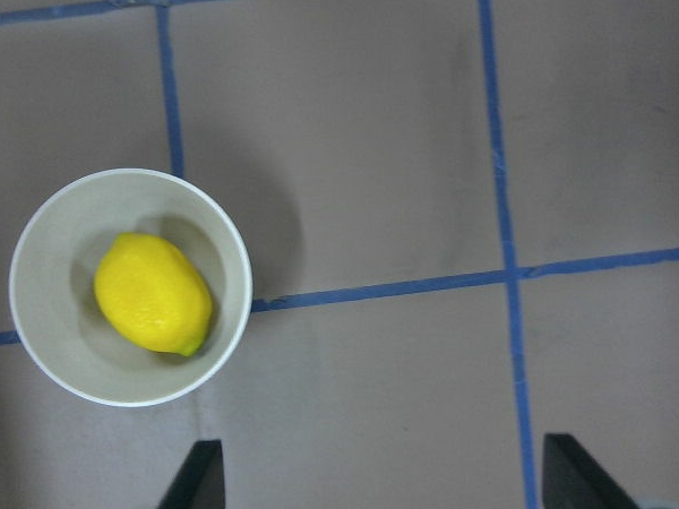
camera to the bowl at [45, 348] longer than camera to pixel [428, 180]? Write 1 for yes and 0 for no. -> 0
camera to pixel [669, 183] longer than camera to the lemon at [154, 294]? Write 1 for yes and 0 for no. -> 1
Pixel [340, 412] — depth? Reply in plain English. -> Looking through the camera, pixel [340, 412] is about 40.6 cm away.
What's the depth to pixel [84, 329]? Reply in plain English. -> Seen from the camera, pixel [84, 329] lies at a depth of 36.9 cm.
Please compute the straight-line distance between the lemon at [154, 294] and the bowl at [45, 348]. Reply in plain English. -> The real-world distance between the lemon at [154, 294] and the bowl at [45, 348] is approximately 7.7 cm.
